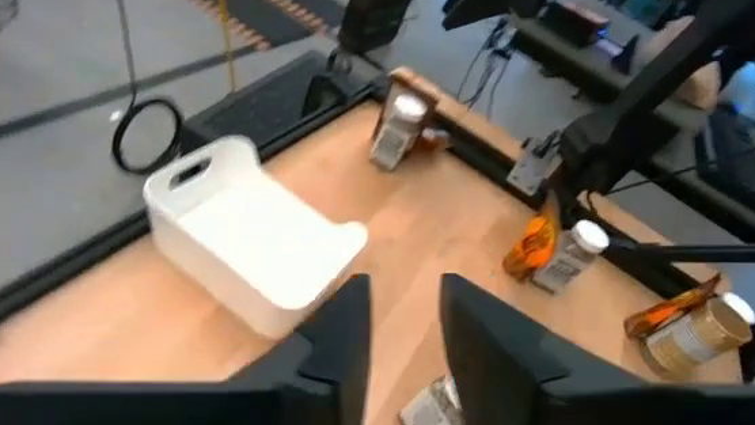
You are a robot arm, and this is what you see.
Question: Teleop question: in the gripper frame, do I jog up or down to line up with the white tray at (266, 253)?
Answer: down

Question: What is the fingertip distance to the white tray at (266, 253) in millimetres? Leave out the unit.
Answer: 404

